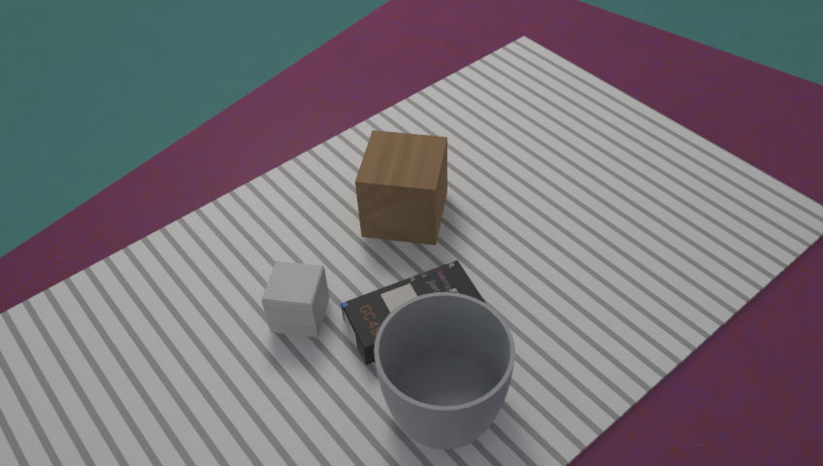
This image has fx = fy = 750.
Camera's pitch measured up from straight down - 43°
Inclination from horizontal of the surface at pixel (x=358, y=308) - 0°
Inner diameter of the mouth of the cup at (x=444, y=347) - 2.7 in
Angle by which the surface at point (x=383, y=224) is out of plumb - 0°
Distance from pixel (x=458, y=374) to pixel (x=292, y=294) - 4.2 in
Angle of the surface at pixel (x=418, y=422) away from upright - 4°
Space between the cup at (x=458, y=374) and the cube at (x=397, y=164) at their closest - 3.3 in
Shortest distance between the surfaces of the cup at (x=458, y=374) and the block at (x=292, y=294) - 2.1 in
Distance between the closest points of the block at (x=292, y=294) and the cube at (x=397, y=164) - 2.2 in
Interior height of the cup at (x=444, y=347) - 1.9 in
